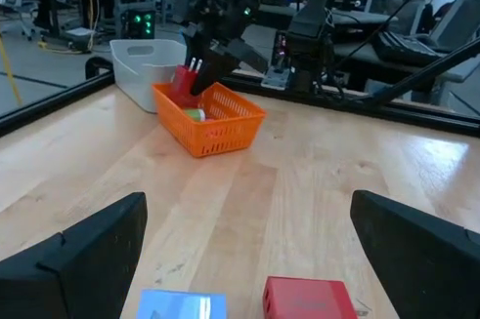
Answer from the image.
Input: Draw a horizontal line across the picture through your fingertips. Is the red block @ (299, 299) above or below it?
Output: below
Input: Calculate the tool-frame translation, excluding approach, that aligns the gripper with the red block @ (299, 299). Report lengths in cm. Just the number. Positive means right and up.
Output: 4, -11
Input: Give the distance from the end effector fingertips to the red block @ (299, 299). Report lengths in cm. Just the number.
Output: 14
